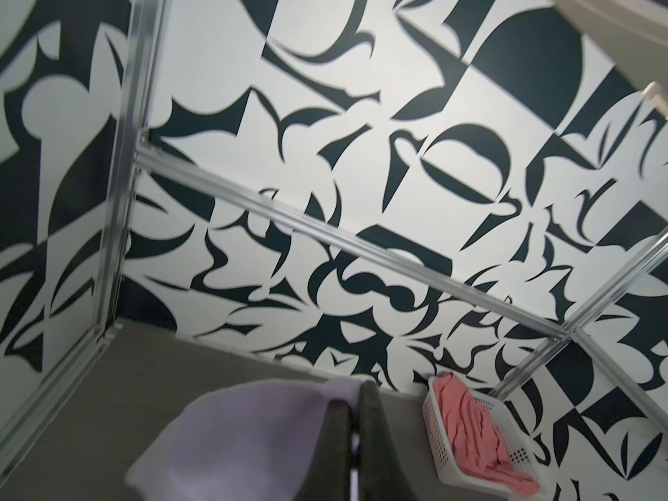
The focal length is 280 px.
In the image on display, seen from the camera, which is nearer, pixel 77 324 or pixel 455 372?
pixel 77 324

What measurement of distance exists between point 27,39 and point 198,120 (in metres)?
0.24

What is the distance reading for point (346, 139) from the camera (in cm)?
55.1

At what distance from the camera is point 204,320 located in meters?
0.76

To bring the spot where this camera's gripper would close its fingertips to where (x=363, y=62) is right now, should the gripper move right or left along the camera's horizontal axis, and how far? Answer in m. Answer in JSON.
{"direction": "right", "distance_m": 0.048}

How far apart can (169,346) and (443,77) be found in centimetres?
81.4

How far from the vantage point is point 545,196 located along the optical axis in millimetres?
614

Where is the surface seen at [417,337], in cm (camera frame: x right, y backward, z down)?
(25.5, -84.0, 24.3)

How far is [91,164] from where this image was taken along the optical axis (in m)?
0.47

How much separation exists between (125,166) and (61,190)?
119 mm

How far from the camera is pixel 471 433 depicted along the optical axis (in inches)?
31.48

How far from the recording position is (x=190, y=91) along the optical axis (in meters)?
0.50

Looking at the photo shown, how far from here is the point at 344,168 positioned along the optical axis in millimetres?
581

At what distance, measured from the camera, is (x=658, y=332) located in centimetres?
64.3

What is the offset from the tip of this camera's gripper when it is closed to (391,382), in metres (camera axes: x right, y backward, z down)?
(0.190, -0.836, 0.360)

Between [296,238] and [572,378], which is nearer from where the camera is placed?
[296,238]

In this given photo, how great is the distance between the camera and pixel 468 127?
0.54 meters

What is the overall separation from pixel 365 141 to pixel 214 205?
345 mm

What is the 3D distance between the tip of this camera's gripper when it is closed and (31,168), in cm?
48.5

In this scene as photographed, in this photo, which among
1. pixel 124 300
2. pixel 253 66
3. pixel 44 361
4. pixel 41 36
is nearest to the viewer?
pixel 41 36

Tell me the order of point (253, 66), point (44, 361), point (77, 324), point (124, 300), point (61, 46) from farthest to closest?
point (124, 300) > point (77, 324) > point (44, 361) > point (253, 66) > point (61, 46)

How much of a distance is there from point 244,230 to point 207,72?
29.2cm

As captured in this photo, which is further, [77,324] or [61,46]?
[77,324]

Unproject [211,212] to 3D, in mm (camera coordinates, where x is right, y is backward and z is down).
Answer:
(-264, -623, -79)

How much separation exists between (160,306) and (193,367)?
0.17 metres

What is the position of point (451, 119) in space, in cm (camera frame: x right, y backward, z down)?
(23.5, -53.2, -24.3)

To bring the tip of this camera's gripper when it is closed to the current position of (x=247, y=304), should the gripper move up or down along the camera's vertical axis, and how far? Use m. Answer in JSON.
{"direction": "down", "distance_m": 0.082}
